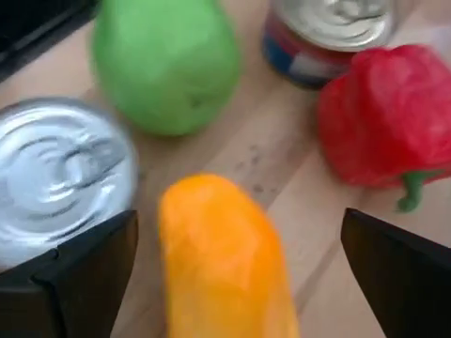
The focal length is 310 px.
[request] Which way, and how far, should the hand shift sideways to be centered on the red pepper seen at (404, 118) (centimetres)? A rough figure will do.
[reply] Around 8 cm right.
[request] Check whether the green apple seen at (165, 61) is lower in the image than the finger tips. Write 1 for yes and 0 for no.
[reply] 0.
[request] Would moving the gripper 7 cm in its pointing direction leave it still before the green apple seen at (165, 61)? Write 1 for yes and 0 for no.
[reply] 0
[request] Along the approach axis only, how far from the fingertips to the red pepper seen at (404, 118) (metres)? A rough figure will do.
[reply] Approx. 0.04 m.
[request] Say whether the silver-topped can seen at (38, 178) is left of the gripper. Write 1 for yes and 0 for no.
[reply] 1
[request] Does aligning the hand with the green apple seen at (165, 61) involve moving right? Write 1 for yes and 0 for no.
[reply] 0
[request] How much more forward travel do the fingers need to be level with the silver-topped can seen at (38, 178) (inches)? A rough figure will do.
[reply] Around 1 in to go.
